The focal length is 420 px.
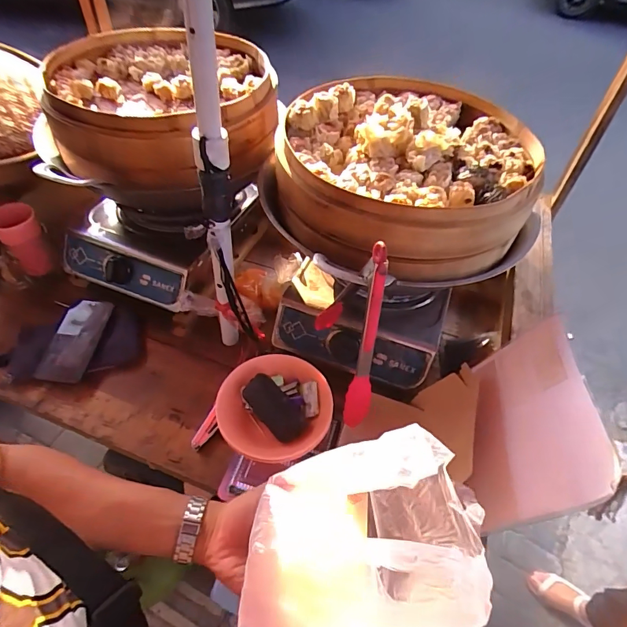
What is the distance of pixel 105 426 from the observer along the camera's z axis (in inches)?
26.62

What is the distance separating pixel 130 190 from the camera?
2.192 ft

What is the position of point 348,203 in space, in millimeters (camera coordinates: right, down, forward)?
(44, -137, 521)

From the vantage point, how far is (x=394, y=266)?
55.4 cm

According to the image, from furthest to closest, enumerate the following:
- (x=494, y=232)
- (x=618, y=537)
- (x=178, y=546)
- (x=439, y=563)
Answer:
(x=618, y=537)
(x=494, y=232)
(x=178, y=546)
(x=439, y=563)

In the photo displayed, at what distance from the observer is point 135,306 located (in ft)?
2.694

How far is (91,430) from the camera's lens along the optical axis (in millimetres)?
671

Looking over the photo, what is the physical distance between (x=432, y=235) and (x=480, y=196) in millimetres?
110

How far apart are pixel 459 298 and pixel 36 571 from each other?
78.8 centimetres

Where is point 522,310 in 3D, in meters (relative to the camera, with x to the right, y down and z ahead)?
(0.317, -0.005, 0.630)

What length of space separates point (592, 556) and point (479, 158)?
4.515 ft

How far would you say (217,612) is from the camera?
1186 millimetres

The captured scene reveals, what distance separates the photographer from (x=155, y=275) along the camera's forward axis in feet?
2.506

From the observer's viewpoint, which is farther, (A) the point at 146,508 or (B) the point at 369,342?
(B) the point at 369,342

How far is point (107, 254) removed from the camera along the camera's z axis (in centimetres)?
79.0

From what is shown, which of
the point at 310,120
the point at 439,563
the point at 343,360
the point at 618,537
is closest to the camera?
the point at 439,563

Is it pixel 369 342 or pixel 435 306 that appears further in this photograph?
pixel 435 306

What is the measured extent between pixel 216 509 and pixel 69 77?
75.7 centimetres

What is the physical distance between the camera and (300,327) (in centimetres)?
71.4

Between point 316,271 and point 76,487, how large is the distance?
1.590ft

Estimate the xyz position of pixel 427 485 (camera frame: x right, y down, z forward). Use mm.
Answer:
(93, 141, 340)

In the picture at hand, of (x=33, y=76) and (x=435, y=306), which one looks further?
(x=33, y=76)

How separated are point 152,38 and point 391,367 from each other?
0.776m
